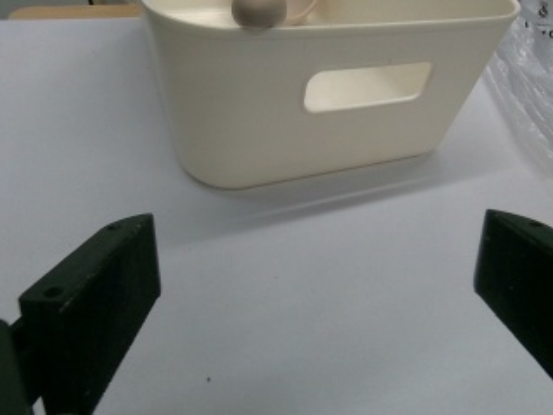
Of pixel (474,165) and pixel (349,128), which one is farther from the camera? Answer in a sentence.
Pixel (474,165) lies farther out.
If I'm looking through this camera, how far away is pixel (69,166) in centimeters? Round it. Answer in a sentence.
That's 22 cm.
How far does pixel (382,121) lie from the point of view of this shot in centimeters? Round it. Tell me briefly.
About 21 cm.
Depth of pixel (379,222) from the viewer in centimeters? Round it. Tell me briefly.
21 cm from the camera.
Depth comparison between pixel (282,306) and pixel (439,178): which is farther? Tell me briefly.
Pixel (439,178).
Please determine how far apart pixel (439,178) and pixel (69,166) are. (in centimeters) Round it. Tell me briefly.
Close to 23 cm.
